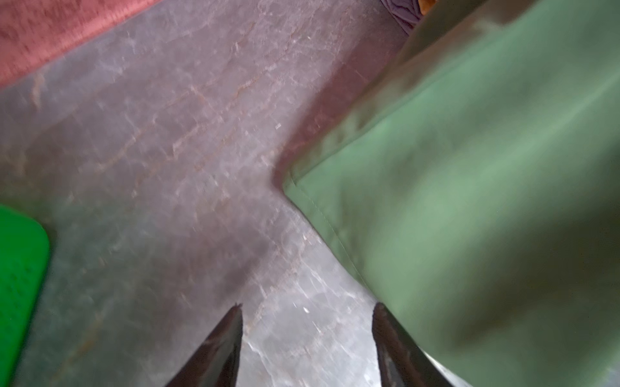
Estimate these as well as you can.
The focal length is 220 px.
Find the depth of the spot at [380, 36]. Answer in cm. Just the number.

25.7

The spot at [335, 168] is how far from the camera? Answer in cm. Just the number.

16.8

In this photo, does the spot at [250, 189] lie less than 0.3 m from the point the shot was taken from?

yes

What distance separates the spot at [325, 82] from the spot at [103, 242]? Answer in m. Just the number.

0.253

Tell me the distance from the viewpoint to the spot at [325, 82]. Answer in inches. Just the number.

9.4

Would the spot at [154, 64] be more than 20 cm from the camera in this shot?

yes

